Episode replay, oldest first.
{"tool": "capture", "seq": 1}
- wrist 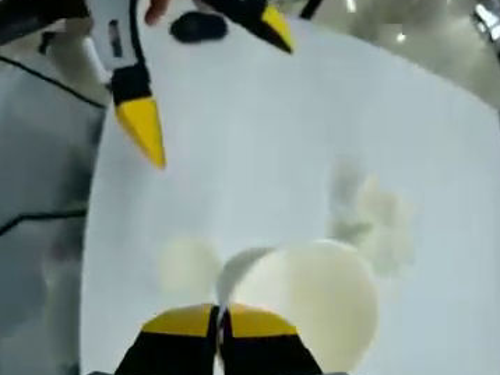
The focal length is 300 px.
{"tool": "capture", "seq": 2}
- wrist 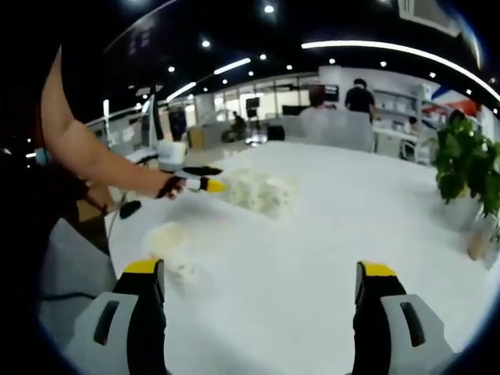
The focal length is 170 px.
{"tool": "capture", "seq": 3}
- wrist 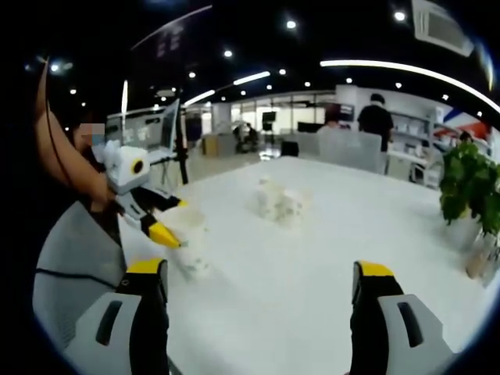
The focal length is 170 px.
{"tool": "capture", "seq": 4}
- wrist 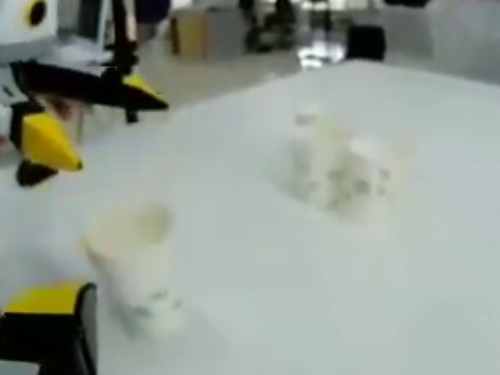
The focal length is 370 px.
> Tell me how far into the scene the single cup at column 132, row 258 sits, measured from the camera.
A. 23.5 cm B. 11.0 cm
A. 23.5 cm
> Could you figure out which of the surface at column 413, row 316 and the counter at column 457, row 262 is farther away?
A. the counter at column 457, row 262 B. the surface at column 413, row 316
A. the counter at column 457, row 262
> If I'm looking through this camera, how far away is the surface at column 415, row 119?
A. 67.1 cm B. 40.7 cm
A. 67.1 cm
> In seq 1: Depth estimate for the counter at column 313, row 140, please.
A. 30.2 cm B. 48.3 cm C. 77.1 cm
B. 48.3 cm
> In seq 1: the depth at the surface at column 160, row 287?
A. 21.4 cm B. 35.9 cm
B. 35.9 cm
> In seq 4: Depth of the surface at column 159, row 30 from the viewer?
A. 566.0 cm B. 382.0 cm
A. 566.0 cm
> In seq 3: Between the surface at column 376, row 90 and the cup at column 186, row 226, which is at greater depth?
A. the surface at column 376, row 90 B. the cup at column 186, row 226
A. the surface at column 376, row 90
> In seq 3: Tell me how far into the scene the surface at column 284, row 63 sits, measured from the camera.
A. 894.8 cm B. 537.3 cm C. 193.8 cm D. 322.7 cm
D. 322.7 cm
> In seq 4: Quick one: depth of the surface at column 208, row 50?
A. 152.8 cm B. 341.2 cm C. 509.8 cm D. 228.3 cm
C. 509.8 cm
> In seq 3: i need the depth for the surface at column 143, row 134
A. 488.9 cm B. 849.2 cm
A. 488.9 cm
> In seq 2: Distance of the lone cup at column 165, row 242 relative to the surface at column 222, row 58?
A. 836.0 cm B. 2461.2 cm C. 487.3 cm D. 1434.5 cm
C. 487.3 cm
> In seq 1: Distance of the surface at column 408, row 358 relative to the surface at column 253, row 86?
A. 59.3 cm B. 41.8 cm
A. 59.3 cm
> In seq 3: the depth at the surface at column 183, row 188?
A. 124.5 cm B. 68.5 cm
B. 68.5 cm
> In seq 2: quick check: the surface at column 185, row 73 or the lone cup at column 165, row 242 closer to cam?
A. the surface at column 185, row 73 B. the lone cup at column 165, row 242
B. the lone cup at column 165, row 242
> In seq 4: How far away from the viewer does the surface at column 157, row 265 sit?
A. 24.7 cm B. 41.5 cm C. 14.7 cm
A. 24.7 cm
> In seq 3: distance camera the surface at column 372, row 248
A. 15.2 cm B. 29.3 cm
B. 29.3 cm
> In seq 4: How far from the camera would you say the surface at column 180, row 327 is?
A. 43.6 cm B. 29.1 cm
B. 29.1 cm
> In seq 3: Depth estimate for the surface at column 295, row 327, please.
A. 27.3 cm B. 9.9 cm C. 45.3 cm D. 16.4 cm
D. 16.4 cm
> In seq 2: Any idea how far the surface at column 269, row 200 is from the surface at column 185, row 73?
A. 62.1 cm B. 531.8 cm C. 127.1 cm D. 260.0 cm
B. 531.8 cm
